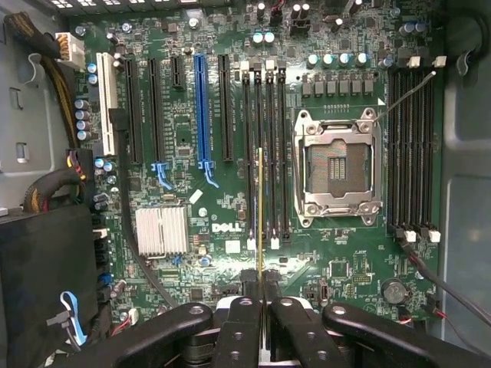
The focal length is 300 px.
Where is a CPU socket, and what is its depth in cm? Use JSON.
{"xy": [338, 152], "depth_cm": 26.2}
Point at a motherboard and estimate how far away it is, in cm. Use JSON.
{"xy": [275, 161], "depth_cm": 26.6}
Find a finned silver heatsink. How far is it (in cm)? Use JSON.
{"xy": [161, 226], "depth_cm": 27.1}
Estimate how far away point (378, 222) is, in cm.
27.0
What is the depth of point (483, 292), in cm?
22.2
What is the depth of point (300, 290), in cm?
27.9
